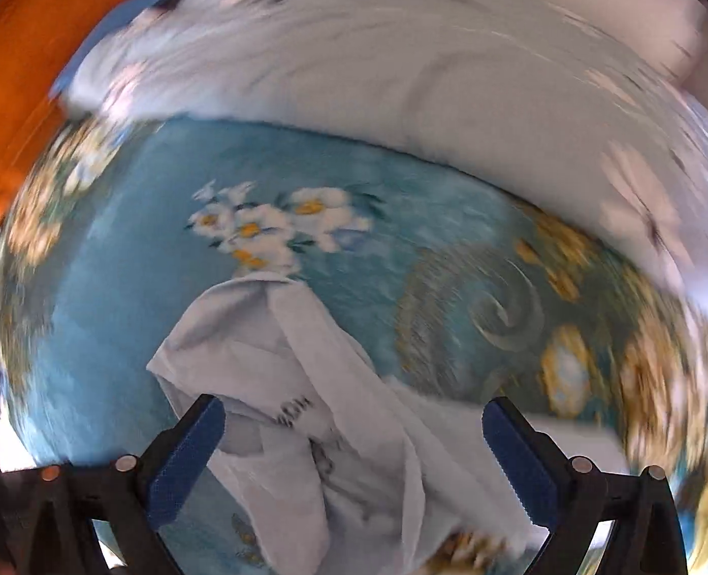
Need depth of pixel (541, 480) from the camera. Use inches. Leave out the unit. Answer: 2.5
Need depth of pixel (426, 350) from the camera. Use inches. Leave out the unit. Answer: 11.3
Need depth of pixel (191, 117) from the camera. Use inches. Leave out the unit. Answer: 15.6
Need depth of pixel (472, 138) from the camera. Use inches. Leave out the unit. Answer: 12.8
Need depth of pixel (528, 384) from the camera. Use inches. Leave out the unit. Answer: 10.7
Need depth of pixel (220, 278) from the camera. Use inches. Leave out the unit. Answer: 12.4
